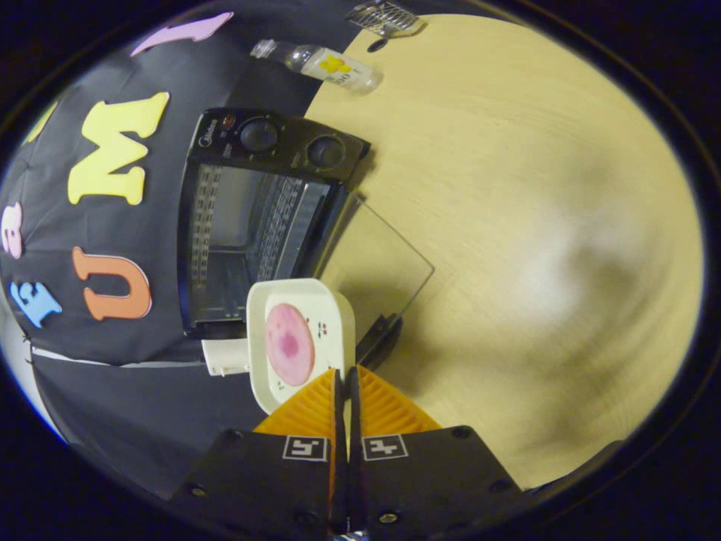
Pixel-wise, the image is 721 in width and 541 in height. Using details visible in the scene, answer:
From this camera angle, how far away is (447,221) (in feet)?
0.638

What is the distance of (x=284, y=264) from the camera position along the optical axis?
0.325m

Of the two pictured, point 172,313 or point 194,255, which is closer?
point 194,255

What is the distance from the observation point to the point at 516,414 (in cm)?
13.4

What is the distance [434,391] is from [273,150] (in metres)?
0.307

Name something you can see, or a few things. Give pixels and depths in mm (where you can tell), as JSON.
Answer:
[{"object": "white square plate", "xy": [325, 300]}, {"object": "wooden table", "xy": [535, 225], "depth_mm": 135}, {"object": "oven", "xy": [257, 225]}]

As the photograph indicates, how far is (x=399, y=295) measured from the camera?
0.802 ft

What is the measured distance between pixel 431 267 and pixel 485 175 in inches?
4.14

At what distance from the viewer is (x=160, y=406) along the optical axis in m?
0.461

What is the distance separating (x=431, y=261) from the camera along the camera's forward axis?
211mm

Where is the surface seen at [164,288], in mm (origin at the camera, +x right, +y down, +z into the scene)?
(-586, 56, 543)

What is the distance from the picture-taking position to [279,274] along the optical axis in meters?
0.336

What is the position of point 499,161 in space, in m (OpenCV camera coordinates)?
(0.112, -0.097, 0.149)

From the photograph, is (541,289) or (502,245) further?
(502,245)

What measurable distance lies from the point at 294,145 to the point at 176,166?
1.528 feet

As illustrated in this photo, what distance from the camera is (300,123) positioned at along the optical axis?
0.179 m

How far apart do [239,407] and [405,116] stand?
942 mm

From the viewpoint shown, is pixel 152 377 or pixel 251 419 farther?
pixel 251 419
